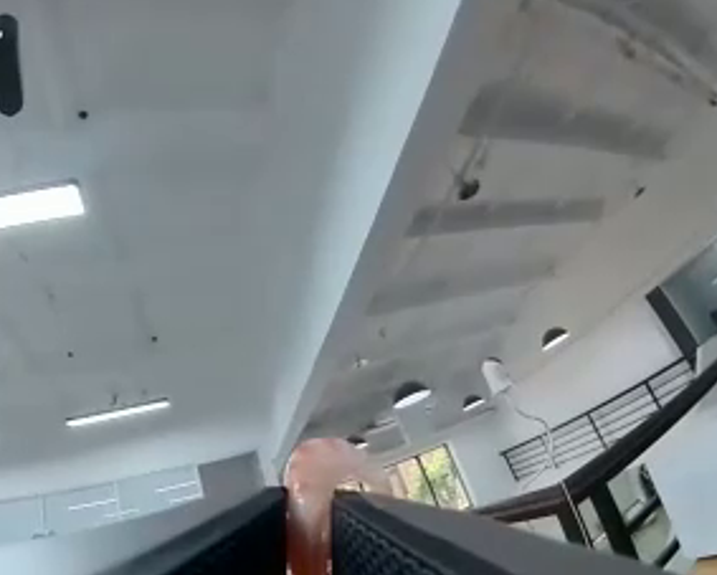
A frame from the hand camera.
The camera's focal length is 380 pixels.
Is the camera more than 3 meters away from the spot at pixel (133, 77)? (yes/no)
No.

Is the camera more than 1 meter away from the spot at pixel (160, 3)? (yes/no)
Yes.

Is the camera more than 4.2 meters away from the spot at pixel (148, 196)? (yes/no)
No.

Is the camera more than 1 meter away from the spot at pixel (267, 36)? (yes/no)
Yes.

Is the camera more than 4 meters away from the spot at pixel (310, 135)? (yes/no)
No.

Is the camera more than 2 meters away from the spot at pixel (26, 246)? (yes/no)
Yes.

